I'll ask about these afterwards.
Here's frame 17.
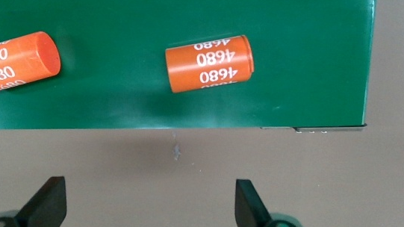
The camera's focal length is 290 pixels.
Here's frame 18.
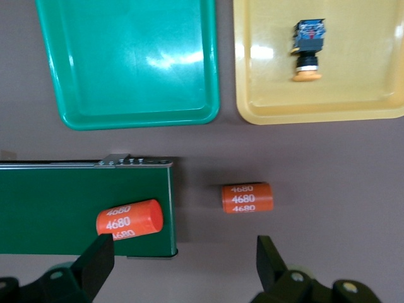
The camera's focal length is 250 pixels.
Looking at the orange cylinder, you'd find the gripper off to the right in this shot.
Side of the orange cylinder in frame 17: left.
